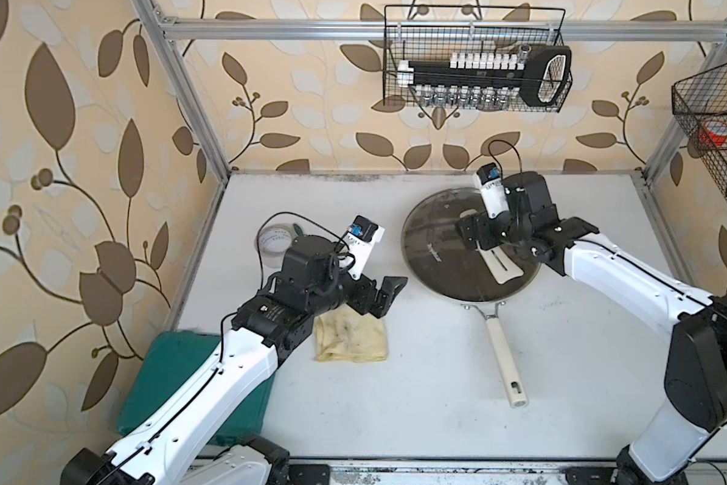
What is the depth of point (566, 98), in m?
0.872
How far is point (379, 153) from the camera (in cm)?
122.0
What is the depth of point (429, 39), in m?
0.936
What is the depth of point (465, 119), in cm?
113.2
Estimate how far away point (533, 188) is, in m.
0.676
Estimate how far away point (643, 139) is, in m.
1.178
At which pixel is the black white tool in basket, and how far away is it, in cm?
(469, 77), 84.7 cm
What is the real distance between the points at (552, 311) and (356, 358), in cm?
43.2
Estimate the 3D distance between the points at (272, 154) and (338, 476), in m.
0.801
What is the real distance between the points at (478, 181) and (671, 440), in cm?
46.9
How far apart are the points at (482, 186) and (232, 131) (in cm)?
71.2
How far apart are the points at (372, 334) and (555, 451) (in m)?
0.394
